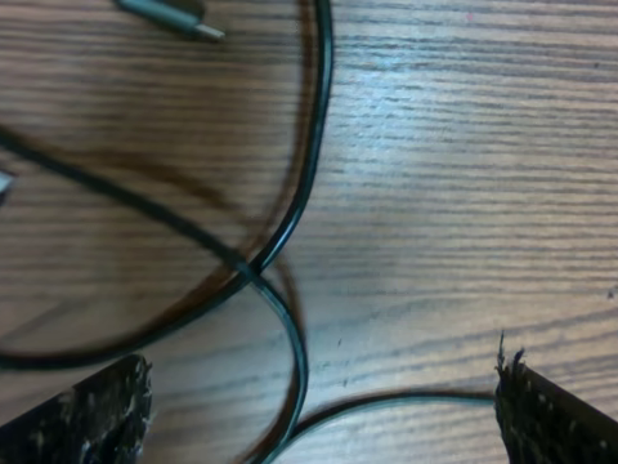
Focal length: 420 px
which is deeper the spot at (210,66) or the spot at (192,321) spot at (192,321)
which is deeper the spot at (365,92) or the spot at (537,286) spot at (537,286)
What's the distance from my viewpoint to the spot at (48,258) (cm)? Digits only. 15
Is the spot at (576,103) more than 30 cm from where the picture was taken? No.
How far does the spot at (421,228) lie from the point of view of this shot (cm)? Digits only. 15
